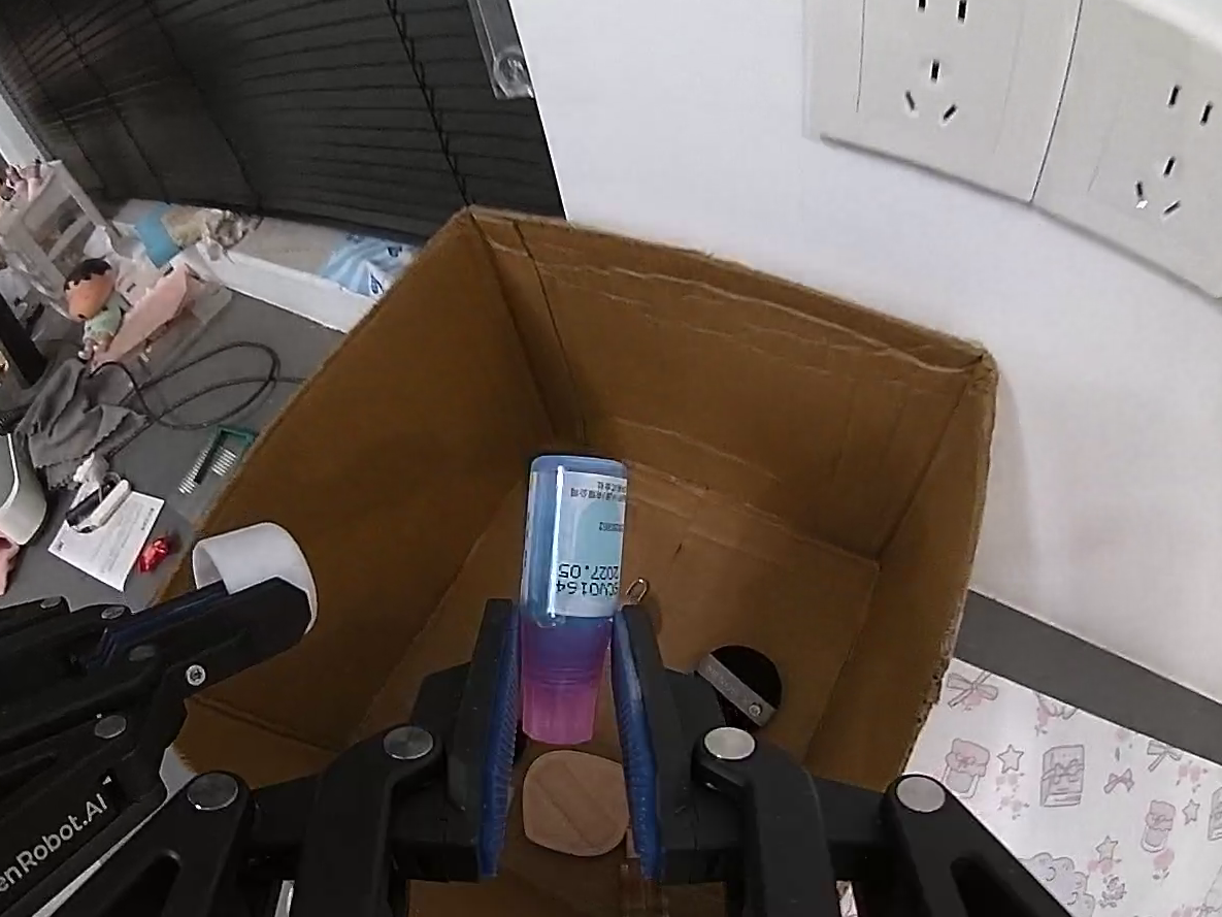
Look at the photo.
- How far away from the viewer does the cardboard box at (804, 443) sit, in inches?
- Looking through the camera, the cardboard box at (804, 443) is about 13.4 in away.
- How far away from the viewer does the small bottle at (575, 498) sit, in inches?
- Looking through the camera, the small bottle at (575, 498) is about 4.7 in away.
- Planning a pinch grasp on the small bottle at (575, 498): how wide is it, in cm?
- The span of the small bottle at (575, 498) from edge to edge is 1.8 cm.
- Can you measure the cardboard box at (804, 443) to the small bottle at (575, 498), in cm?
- The distance of the cardboard box at (804, 443) from the small bottle at (575, 498) is about 26.1 cm.
